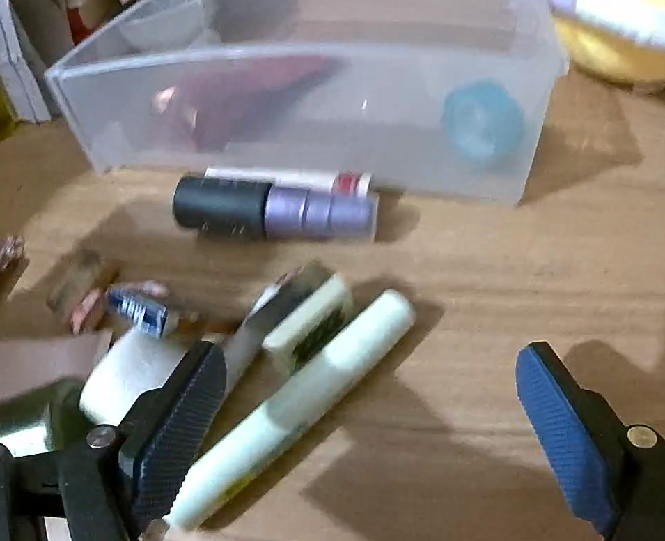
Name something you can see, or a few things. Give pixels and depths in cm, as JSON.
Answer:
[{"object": "bin", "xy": [306, 66], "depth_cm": 15.2}]

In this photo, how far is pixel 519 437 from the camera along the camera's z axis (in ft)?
0.41

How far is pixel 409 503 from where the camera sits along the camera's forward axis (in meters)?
0.12

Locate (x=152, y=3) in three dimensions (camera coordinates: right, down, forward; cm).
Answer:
(-13.2, -18.3, 24.1)

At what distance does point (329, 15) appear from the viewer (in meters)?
0.28

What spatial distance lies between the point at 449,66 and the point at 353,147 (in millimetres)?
60

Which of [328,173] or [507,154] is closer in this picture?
[507,154]

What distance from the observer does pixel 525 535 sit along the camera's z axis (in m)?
0.10

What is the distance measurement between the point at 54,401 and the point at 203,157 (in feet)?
0.49

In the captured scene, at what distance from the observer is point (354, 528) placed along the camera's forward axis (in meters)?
0.12

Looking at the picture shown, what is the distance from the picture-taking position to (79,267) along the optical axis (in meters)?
0.18

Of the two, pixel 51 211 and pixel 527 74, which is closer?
pixel 527 74

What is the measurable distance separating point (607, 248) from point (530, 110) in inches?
2.85

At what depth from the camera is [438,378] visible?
0.464 feet

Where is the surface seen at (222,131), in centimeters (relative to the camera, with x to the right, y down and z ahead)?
(-5.4, -6.6, 19.6)

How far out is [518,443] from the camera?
123 mm

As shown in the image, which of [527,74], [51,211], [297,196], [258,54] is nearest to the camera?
[527,74]

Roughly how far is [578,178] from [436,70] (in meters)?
0.10
